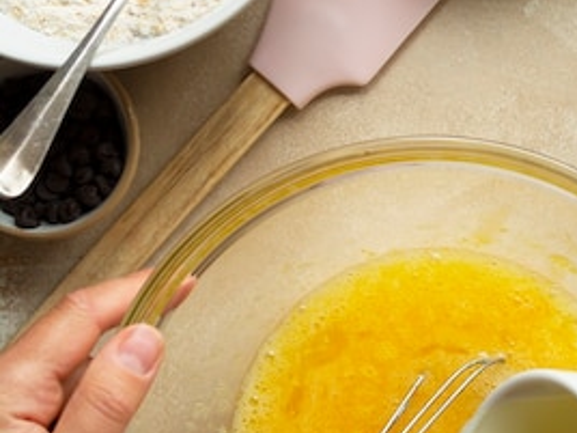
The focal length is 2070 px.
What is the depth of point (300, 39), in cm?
79.4
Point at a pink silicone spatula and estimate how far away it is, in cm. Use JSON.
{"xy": [300, 59], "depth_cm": 79.3}
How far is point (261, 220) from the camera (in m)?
0.766
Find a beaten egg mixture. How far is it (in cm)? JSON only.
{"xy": [347, 412], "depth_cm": 75.9}
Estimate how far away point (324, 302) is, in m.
0.781
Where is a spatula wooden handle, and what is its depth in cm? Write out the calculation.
Pixel: (177, 186)
Edges: (35, 317), (274, 89)
Size in pixels = √((274 - 35)² + (317 - 89)²) = 330 px
Physical size ≈ 12.6 cm
Distance from the camera = focal length × physical size / size in pixels = 2070 × 12.6 / 330 = 79.0 cm
